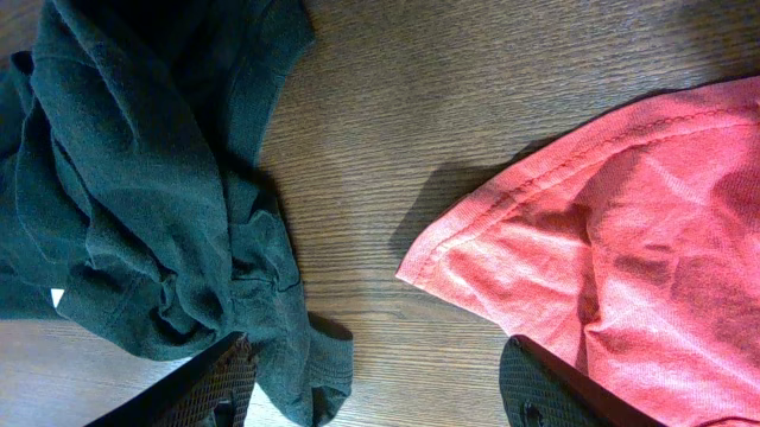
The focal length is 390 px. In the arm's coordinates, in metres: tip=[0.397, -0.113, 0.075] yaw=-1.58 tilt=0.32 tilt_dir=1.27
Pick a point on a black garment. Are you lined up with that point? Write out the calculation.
Black garment: at (140, 227)
Spot straight below the gripper: (431, 241)
Error right in the image: about -0.118 m
Error up in the image: about 0.004 m
Image right, in the arm's axes = (cos(yaw), sin(yaw)) = (cos(-1.58), sin(-1.58)) = (-0.009, -1.000)
Image up, in the arm's axes = (-sin(yaw), cos(yaw)) = (1.000, -0.009)
Move = error right * image right + error up * image up = -0.118 * (-0.009, -1.000) + 0.004 * (1.000, -0.009) = (0.005, 0.118) m
New position = tip + move = (0.397, -0.113) + (0.005, 0.118) = (0.402, 0.005) m
Length of the move = sqrt(0.005^2 + 0.118^2) = 0.118 m
Lined up (within 0.02 m)? 0.118 >= 0.02, so no
